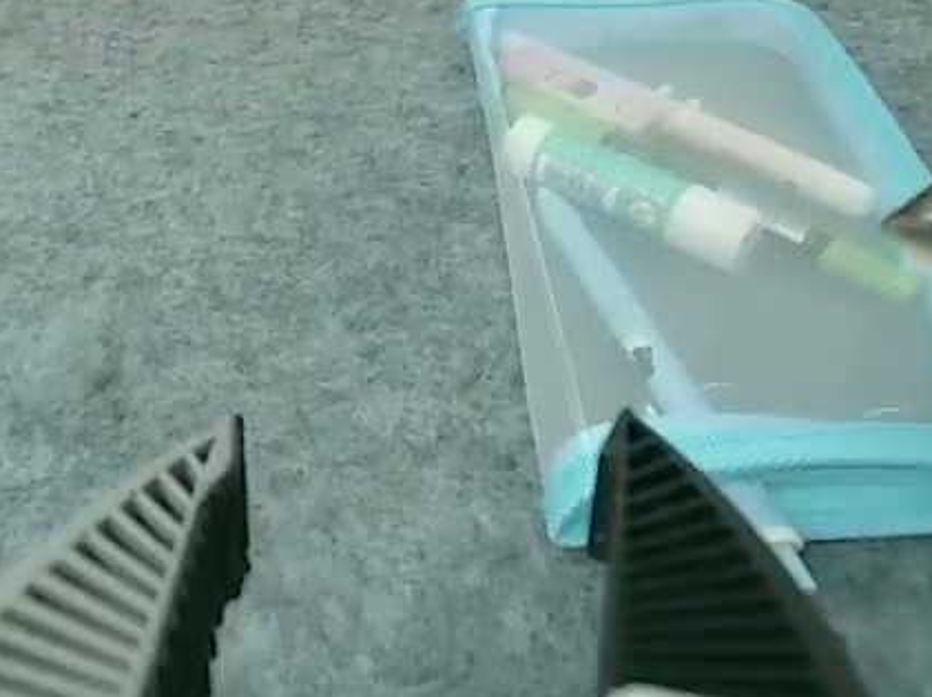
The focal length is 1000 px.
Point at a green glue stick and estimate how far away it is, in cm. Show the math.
Location: (700, 222)
Opposite edges: (510, 133), (753, 246)
Size in the image = √((753 - 510)² + (246 - 133)²) = 268 px
Physical size ≈ 8.0 cm
Distance = focal length × physical size / size in the image = 1000 × 8.0 / 268 = 29.9 cm
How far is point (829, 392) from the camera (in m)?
0.245
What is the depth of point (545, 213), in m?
0.293
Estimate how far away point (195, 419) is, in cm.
25.2
